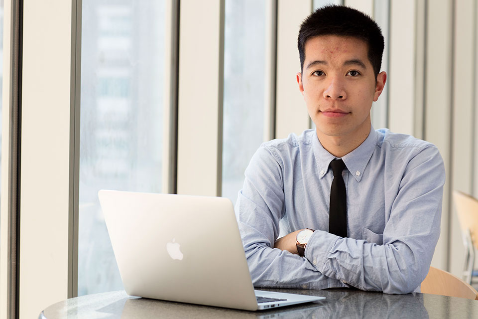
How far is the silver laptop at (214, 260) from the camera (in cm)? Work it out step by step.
Edges: (123, 285), (324, 298)
Actual span ≈ 29.7 cm
Apparent span = sqrt((324 - 123)^2 + (298 - 285)^2) = 201 px
Focal length ≈ 1120 px
Depth = focal length * actual span / apparent span = 1120 * 29.7 / 201 = 165.5 cm
